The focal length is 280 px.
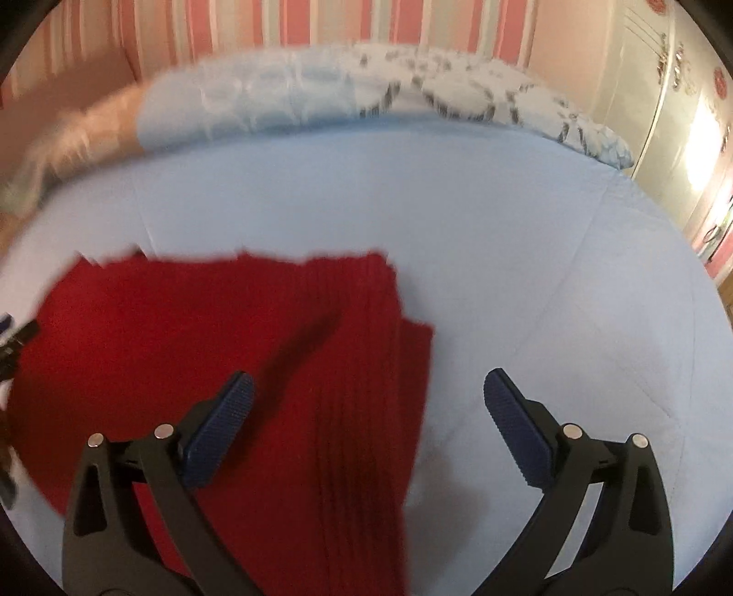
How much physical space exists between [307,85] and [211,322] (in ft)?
1.495

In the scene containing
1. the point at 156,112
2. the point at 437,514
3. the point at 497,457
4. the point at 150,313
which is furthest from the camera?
the point at 156,112

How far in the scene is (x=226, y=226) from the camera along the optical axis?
28.1 centimetres

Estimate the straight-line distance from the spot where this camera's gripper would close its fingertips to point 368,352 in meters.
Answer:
0.034

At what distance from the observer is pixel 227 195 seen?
1.057ft

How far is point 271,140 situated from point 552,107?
635mm

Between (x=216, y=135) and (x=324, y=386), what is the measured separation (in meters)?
0.539

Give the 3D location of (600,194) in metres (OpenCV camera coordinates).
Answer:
(0.437, -0.184, 0.367)

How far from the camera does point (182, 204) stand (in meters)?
0.314

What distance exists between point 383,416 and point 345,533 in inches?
2.61

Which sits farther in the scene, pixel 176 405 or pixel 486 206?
pixel 486 206

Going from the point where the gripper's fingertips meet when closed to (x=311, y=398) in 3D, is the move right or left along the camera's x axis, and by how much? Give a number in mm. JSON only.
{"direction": "left", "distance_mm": 30}

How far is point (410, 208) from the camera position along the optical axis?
299 mm

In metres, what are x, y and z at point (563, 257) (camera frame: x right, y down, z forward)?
(0.223, -0.041, 0.262)

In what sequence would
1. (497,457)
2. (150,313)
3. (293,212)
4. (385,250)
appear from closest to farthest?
1. (497,457)
2. (150,313)
3. (385,250)
4. (293,212)

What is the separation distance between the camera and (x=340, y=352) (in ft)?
0.534

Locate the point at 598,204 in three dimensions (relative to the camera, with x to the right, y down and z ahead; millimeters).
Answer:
(396, -151, 344)

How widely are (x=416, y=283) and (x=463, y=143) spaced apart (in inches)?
13.26

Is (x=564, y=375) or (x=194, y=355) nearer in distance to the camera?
(x=194, y=355)

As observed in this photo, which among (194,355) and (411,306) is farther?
(411,306)

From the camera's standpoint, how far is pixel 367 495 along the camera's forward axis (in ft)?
0.359

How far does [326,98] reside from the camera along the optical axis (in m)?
0.413

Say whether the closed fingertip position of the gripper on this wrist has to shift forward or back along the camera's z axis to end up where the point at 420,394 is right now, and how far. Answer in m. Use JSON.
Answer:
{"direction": "forward", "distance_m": 0.035}

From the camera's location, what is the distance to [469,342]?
0.201 m

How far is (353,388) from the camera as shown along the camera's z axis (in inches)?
5.81

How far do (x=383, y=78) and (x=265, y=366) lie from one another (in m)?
0.512

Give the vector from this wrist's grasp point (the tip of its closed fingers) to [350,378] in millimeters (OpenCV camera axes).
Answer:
(-10, 10, 22)
